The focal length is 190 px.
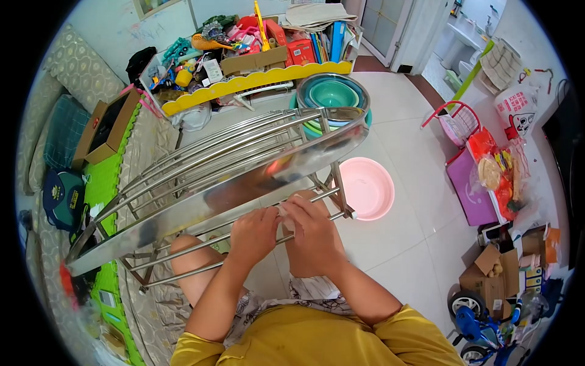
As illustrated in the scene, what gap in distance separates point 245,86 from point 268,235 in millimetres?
935

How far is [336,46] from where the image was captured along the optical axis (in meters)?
0.860

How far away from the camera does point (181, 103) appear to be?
2.733 ft

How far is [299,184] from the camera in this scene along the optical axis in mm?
975

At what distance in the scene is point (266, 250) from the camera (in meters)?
0.316

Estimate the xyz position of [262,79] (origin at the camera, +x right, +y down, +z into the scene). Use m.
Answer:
(-0.220, -0.585, 0.925)

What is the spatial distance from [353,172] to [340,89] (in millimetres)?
454

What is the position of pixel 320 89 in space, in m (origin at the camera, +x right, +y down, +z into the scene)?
(0.101, -0.493, 0.897)

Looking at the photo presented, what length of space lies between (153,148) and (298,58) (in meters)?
0.908

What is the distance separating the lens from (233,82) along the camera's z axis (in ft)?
2.838

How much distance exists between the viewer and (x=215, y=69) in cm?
79.0

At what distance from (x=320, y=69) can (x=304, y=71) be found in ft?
0.338

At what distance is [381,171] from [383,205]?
0.583 ft

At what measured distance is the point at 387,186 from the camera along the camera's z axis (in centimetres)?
89.2

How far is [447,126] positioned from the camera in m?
0.992

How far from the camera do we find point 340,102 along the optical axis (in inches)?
37.09

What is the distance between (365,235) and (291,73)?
0.991 meters

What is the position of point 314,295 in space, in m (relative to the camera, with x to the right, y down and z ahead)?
(0.029, 0.252, 0.366)
